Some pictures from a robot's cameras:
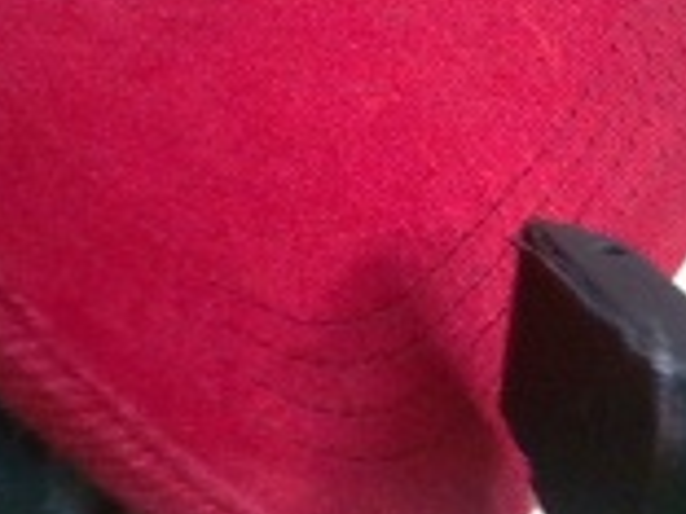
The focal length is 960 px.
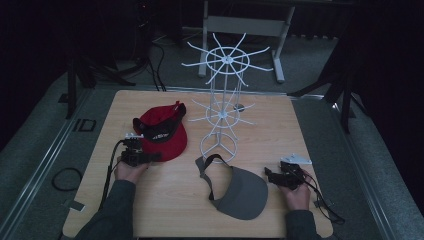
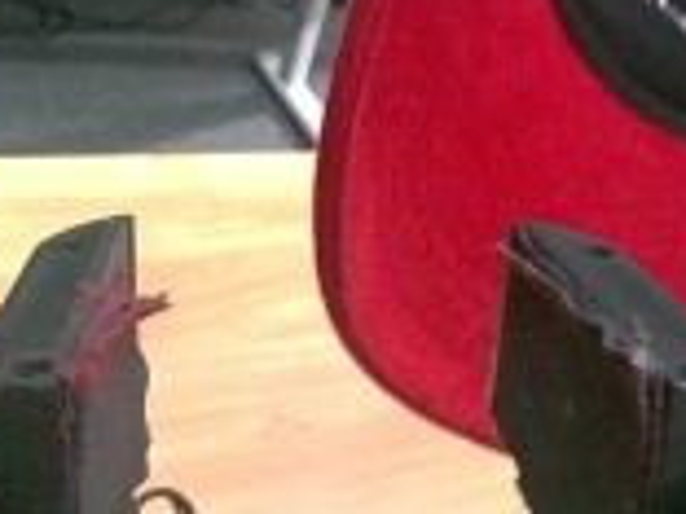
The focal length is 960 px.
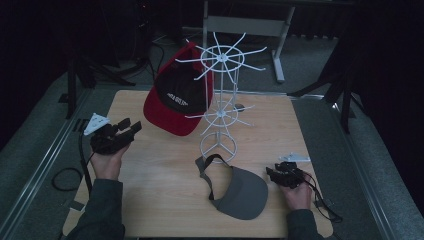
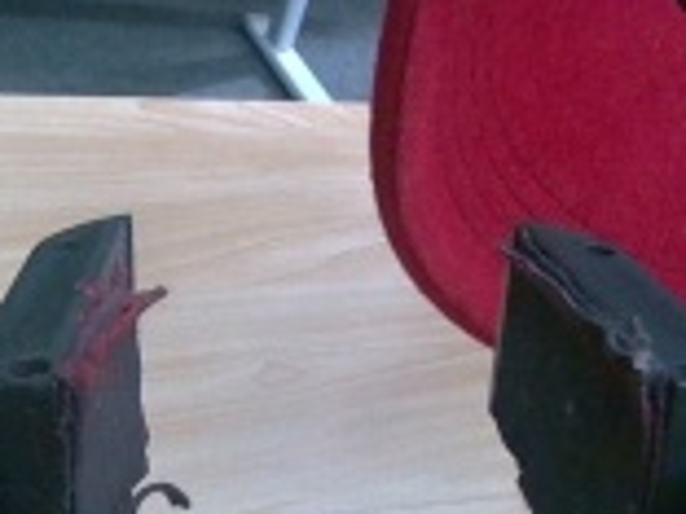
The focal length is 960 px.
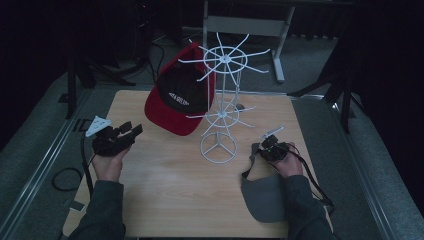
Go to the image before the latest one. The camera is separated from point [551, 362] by 9.5 cm.
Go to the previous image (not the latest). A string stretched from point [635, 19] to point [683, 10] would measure 1.3 cm.
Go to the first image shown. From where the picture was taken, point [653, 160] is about 14.8 cm away.
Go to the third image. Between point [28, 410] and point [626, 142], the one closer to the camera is point [28, 410].
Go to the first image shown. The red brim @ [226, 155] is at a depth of 9.9 cm.
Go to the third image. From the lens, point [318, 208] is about 13.8 cm away.
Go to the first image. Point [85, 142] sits 9.0 cm from the camera.
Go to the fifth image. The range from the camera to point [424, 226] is 14.3 cm.
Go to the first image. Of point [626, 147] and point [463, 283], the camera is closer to point [463, 283].
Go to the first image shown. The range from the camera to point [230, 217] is 9.7 cm.
